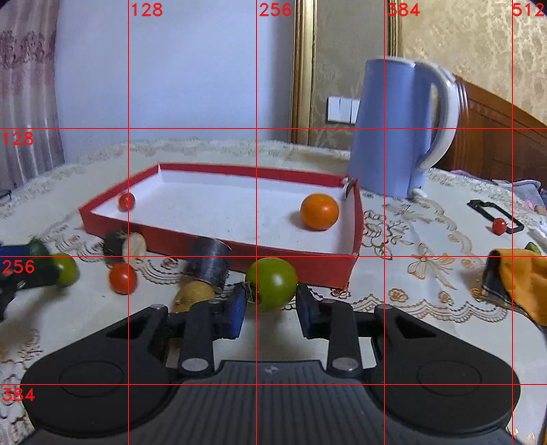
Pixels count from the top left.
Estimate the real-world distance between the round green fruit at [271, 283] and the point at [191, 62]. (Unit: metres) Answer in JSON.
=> {"answer_m": 1.05}
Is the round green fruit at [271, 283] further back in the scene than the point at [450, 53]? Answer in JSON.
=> {"answer": false}
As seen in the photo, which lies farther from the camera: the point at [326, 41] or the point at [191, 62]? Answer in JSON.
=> {"answer": "point at [191, 62]"}
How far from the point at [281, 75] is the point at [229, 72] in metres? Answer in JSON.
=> {"answer_m": 0.21}
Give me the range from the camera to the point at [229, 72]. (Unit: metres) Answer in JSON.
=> {"answer_m": 0.87}
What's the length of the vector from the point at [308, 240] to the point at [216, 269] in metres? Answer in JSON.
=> {"answer_m": 0.11}
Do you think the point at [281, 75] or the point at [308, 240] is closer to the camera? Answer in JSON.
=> {"answer": "point at [308, 240]"}
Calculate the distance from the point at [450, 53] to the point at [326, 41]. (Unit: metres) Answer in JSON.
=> {"answer_m": 0.59}
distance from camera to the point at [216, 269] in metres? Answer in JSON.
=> {"answer_m": 0.19}
